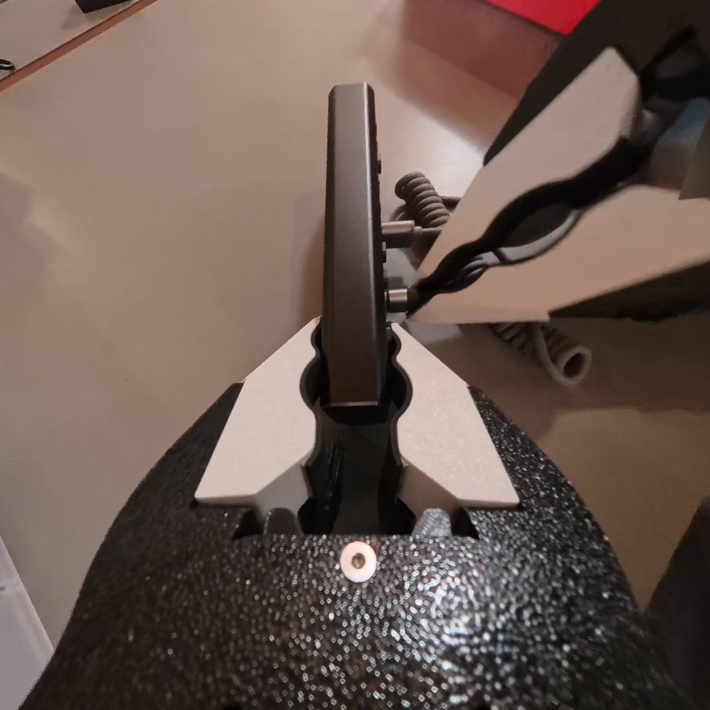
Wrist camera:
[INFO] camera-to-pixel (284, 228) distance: 7.5 inches.
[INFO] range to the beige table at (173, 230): 7.8 inches.
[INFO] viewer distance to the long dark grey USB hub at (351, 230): 4.8 inches.
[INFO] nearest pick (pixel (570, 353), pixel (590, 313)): Pixel (590, 313).
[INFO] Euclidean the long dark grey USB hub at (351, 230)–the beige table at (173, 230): 5.8 inches.
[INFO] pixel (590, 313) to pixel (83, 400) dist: 9.2 inches.
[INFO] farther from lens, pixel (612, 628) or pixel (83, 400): Pixel (83, 400).
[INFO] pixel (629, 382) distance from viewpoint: 5.5 inches.
